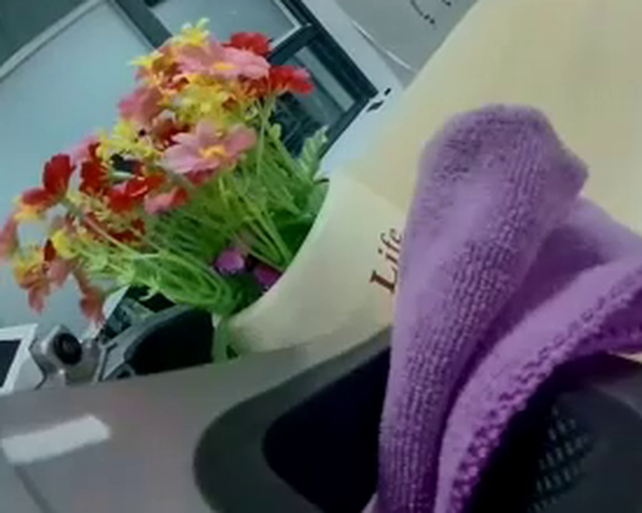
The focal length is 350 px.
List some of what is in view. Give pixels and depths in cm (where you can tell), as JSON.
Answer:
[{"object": "pot", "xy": [332, 255]}, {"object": "folded purple cloth", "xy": [500, 259], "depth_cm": 7.4}]

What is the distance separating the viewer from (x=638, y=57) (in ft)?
0.55

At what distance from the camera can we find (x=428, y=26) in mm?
1745

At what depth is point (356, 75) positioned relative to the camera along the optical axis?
2489 mm

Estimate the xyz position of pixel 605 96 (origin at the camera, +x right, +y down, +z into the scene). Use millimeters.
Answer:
(207, -110, 184)

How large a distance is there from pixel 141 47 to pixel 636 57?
2.50 meters

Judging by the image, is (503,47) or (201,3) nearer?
(503,47)

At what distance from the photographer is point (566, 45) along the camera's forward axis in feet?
0.84

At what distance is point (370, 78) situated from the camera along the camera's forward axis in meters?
2.43

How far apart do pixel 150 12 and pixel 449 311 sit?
2521mm

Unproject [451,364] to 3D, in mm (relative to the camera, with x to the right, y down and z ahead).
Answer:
(29, 27, 81)

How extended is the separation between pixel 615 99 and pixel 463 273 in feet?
0.76

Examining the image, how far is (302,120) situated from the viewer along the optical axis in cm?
252.6

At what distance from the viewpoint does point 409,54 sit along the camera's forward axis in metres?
2.00

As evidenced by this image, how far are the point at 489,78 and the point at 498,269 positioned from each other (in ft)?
1.26

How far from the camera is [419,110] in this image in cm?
45.2
